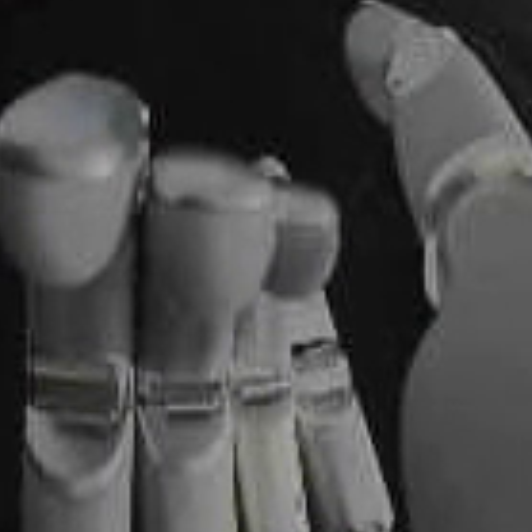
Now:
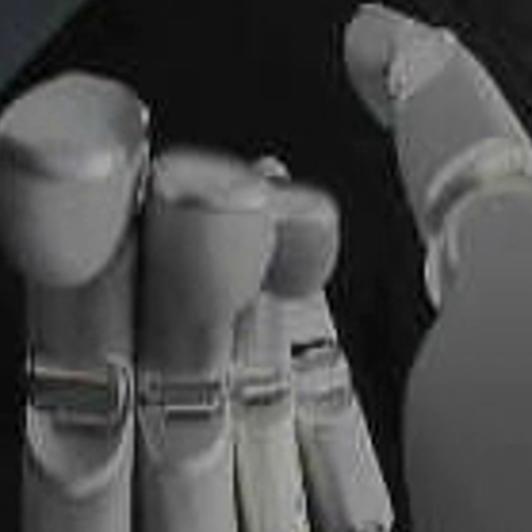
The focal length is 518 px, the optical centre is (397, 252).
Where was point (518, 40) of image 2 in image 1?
[483, 38]
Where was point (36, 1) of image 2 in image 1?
out of view
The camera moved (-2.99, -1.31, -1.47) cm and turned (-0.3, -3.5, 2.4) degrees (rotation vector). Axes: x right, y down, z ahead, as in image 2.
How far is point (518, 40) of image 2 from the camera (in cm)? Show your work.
In image 1: (483, 38)
Lens distortion: too large to triangulate
Estimated depth ~ 106.4 cm
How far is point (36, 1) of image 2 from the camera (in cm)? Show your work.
In image 1: out of view, so can't triangulate
Estimated depth ~ 23.9 cm
